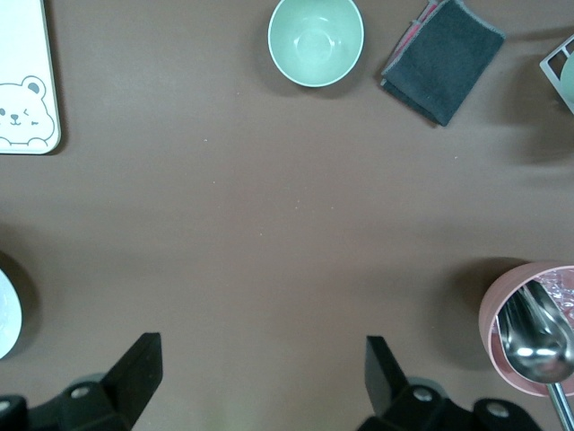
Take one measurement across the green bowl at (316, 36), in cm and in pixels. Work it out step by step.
True size ~ 12.4 cm
Edges: (268, 43), (362, 43)
Size in pixels = 362 - 268 = 94 px
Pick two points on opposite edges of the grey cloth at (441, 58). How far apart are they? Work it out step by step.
True size ~ 11.0 cm
Edges: (411, 37), (476, 82)
Size in pixels = sqrt((476 - 411)**2 + (82 - 37)**2) = 79 px
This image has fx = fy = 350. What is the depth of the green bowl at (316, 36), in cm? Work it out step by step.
Distance = focal length * true size / size in pixels = 350 * 12.4 / 94 = 46.2 cm
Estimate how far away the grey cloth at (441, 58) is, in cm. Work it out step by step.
Distance = focal length * true size / size in pixels = 350 * 11.0 / 79 = 48.7 cm
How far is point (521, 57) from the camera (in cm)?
48.0
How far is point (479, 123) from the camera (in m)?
0.500
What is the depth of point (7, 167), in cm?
53.7
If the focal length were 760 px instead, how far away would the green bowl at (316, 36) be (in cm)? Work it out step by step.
Distance = focal length * true size / size in pixels = 760 * 12.4 / 94 = 100.3 cm
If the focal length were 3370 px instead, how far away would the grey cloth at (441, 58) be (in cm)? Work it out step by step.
Distance = focal length * true size / size in pixels = 3370 * 11.0 / 79 = 469.2 cm
